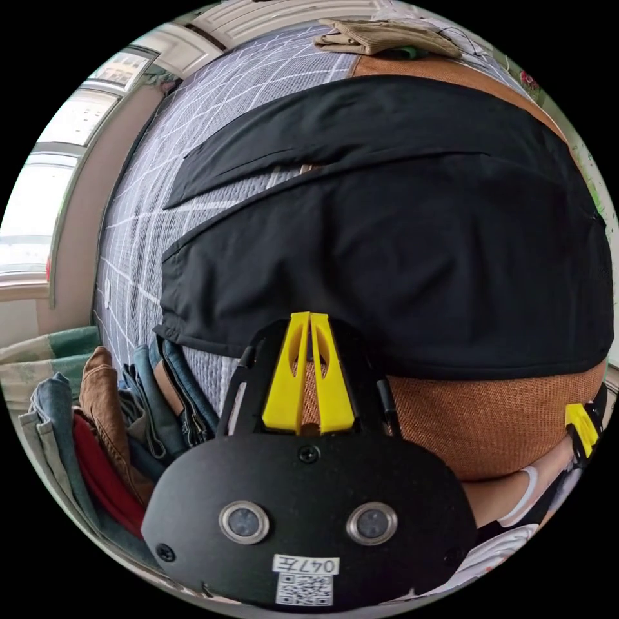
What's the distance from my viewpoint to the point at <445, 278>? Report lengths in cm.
About 27.5 centimeters.
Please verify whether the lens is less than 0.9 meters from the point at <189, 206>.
Yes.
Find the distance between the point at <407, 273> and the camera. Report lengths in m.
About 0.300 meters.
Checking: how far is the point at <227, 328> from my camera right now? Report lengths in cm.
About 43.1 centimeters.
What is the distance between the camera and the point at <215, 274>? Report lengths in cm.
About 44.2 centimeters.
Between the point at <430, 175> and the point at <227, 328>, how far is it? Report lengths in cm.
About 58.9 centimeters.
